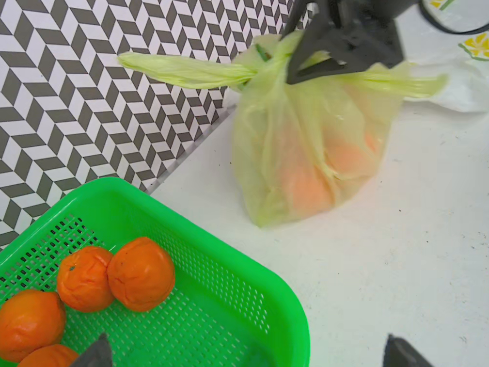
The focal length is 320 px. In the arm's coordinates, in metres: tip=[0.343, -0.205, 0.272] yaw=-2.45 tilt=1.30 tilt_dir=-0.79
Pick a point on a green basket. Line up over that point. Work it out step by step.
Green basket: at (288, 314)
Going straight down, the gripper lands: below the image
Offset right in the image ≈ -0.002 m
Offset up in the image ≈ 0.077 m
Image right, in the arm's axes = (cos(yaw), sin(yaw)) = (cos(-2.45), sin(-2.45)) = (-0.770, -0.638)
Image up, in the arm's axes = (-sin(yaw), cos(yaw)) = (0.638, -0.770)
Move = offset right × image right + offset up × image up = -0.002 × (-0.770, -0.638) + 0.077 × (0.638, -0.770) = (0.051, -0.058) m
Target = tip + move = (0.343, -0.205) + (0.051, -0.058) = (0.394, -0.263) m
Distance to move = √(0.051² + (-0.058)²) = 0.077 m
Lined up to begin with (within 0.02 m)? 0.077 ≥ 0.02, so no
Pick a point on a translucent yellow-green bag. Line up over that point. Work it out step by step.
Translucent yellow-green bag: at (302, 133)
Going straight down, the gripper lands: below the image
Offset right in the image ≈ 0.043 m
Offset up in the image ≈ 0.237 m
Image right, in the arm's axes = (cos(yaw), sin(yaw)) = (cos(-2.45), sin(-2.45)) = (-0.770, -0.638)
Image up, in the arm's axes = (-sin(yaw), cos(yaw)) = (0.638, -0.770)
Move = offset right × image right + offset up × image up = 0.043 × (-0.770, -0.638) + 0.237 × (0.638, -0.770) = (0.118, -0.210) m
Target = tip + move = (0.343, -0.205) + (0.118, -0.210) = (0.461, -0.415) m
Distance to move = √(0.118² + (-0.210)²) = 0.241 m
Lined up to begin with (within 0.02 m)? 0.241 ≥ 0.02, so no
